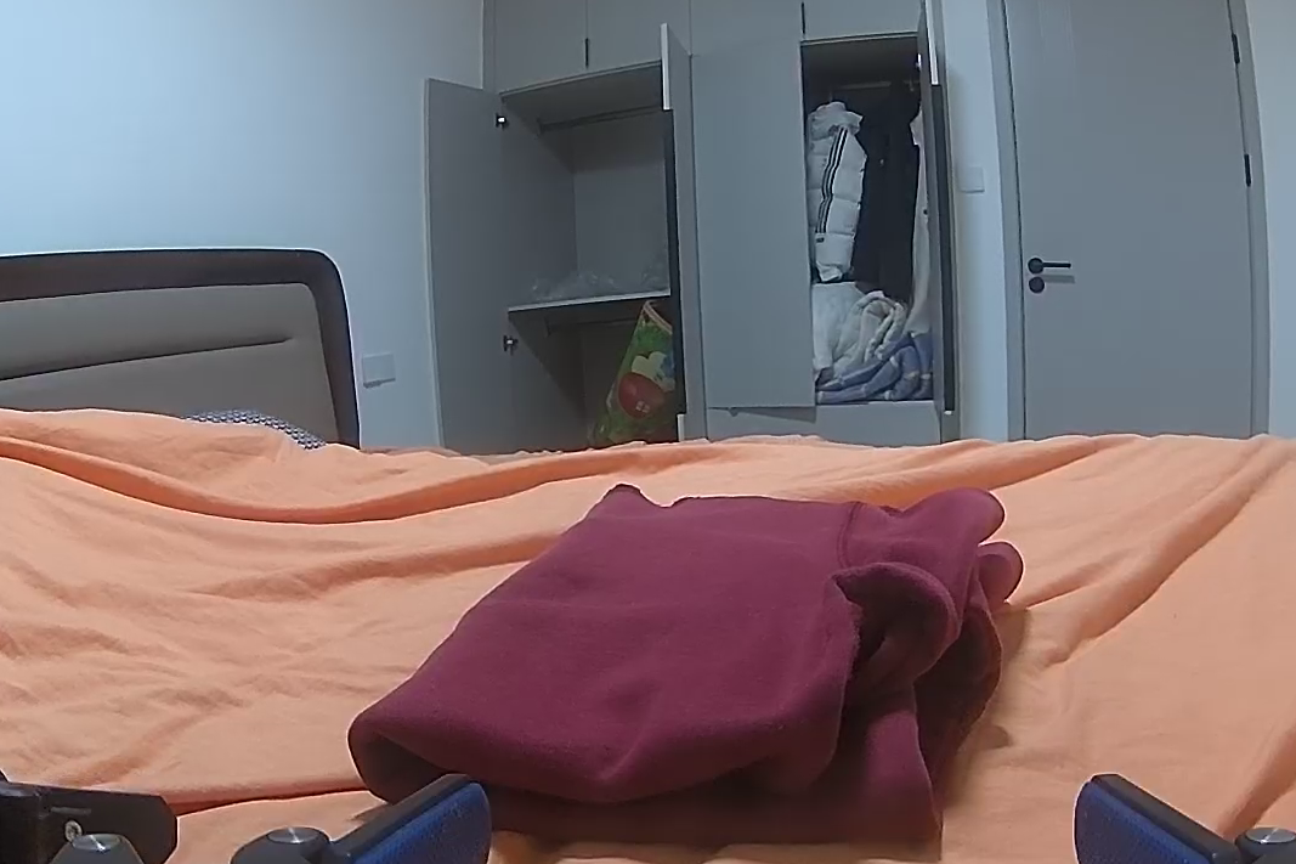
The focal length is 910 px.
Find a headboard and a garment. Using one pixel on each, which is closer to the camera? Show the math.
Headboard: pixel (134, 327), depth: about 148.3 cm
Garment: pixel (700, 672), depth: about 31.1 cm
Depths: 31.1 < 148.3
Closer: garment
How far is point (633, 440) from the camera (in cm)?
331.5
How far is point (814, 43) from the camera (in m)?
2.628
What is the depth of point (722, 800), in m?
0.291
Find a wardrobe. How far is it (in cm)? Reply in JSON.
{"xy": [626, 157], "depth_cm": 338.6}
